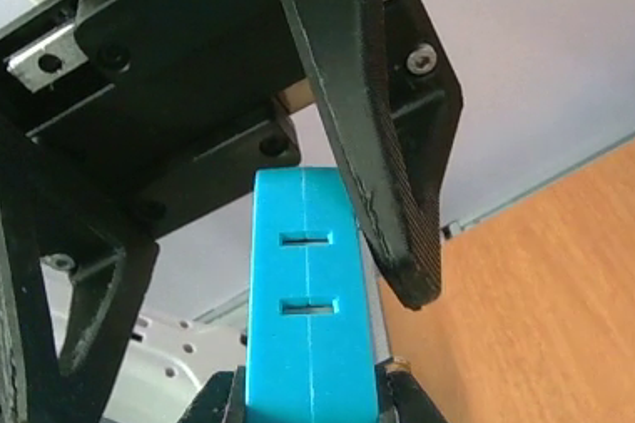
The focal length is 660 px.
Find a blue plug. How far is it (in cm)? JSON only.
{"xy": [309, 330], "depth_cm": 8.7}
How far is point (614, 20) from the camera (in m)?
0.587
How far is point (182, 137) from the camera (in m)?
0.173
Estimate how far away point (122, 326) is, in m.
0.153
